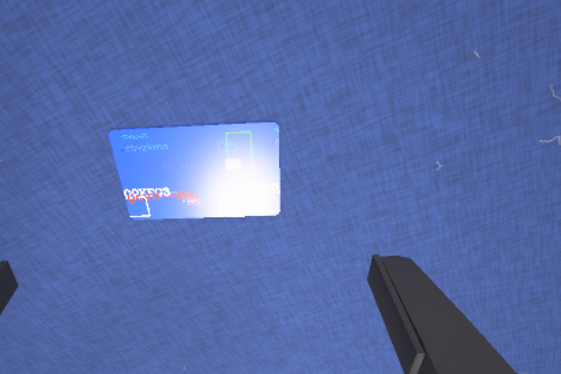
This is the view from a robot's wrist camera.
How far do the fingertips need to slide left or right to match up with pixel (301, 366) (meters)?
Around 0.059 m right.
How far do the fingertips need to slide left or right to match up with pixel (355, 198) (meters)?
Around 0.075 m right.
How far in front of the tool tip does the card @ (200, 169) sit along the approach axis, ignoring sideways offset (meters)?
Approx. 0.129 m.
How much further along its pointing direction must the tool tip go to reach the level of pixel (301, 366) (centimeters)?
About 12.6 cm along the axis.
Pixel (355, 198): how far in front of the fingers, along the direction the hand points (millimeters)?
125 mm along the approach axis.
